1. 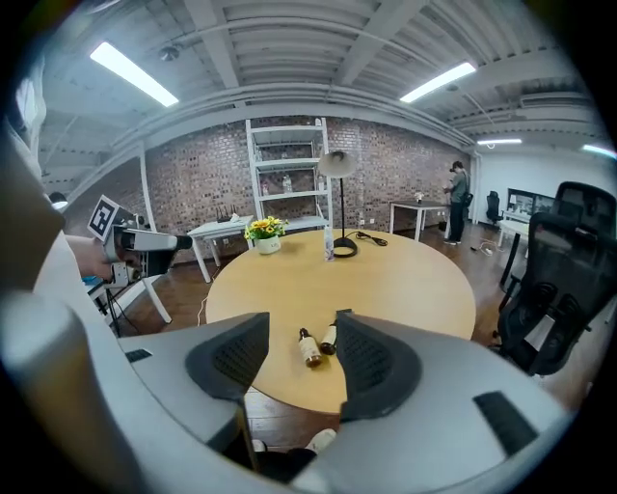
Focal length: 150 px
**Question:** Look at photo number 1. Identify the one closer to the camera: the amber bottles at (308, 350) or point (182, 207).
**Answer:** The amber bottles at (308, 350)

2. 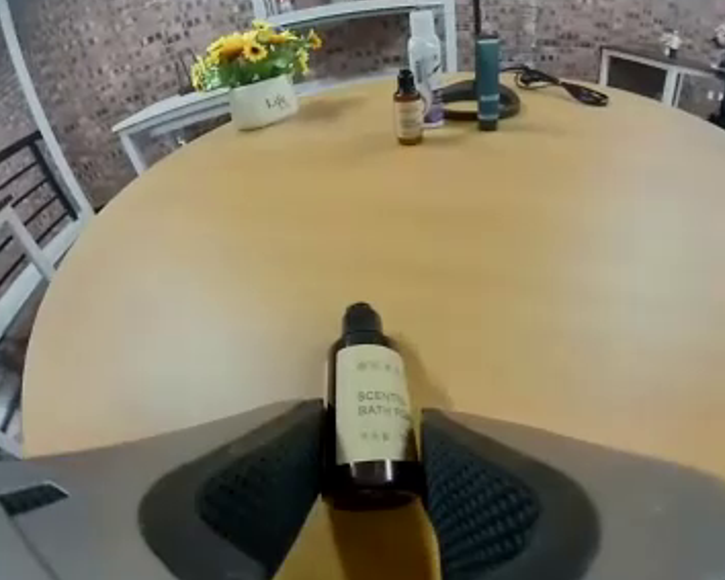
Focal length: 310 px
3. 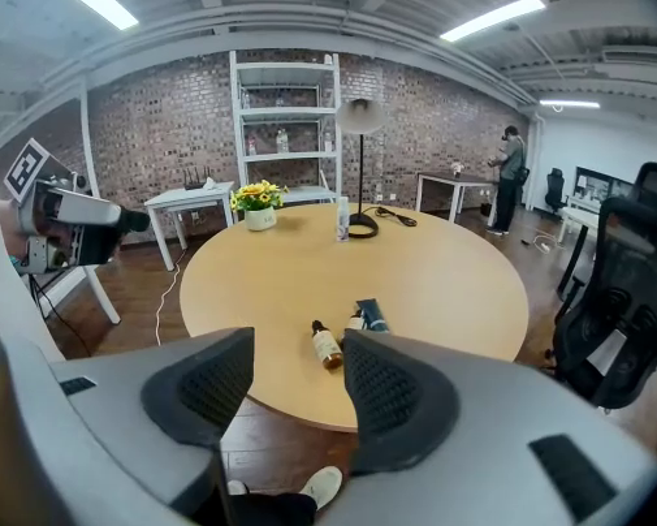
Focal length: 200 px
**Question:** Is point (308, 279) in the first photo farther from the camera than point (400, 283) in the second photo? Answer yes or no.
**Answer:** Yes

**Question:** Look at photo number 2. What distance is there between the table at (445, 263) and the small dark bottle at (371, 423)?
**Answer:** 0.12 m

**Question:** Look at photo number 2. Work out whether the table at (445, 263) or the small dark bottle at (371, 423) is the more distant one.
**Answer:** The table

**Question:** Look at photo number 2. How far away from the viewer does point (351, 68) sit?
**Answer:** 1.89 m

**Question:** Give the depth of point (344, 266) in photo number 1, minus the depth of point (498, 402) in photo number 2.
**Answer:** 0.43 m

